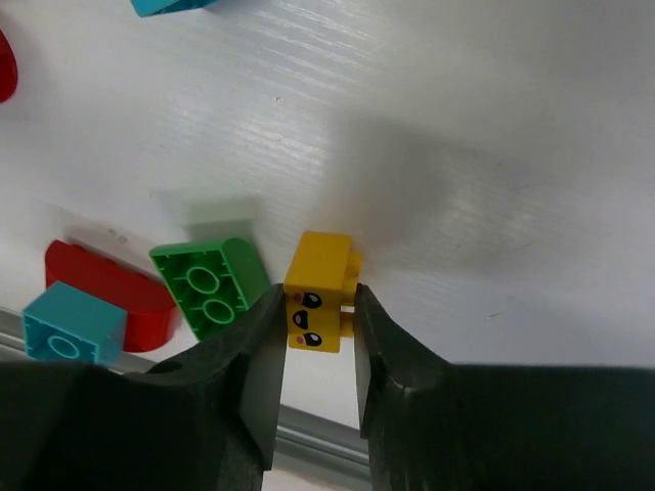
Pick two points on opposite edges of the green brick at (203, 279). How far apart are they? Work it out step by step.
True span ≈ 3.7 cm
Edge pixels: (173, 297), (254, 250)
Span in pixels = √((254 - 173)² + (297 - 250)²) = 94 px
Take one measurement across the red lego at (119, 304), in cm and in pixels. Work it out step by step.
True span ≈ 6.0 cm
Edge pixels: (45, 266), (172, 332)
Span in pixels = √((172 - 45)² + (332 - 266)²) = 143 px
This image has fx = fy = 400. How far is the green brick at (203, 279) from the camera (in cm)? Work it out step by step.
Depth = focal length · true span / span in pixels = 400 · 3.7 / 94 = 15.7 cm
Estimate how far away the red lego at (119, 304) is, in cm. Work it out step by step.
Depth = focal length · true span / span in pixels = 400 · 6.0 / 143 = 16.8 cm
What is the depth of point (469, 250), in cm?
14.8
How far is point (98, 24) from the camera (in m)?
0.13
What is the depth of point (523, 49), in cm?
10.9
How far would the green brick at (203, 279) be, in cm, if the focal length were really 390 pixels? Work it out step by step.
Depth = focal length · true span / span in pixels = 390 · 3.7 / 94 = 15.4 cm
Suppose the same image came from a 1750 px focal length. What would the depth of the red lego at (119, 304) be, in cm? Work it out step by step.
Depth = focal length · true span / span in pixels = 1750 · 6.0 / 143 = 73.4 cm
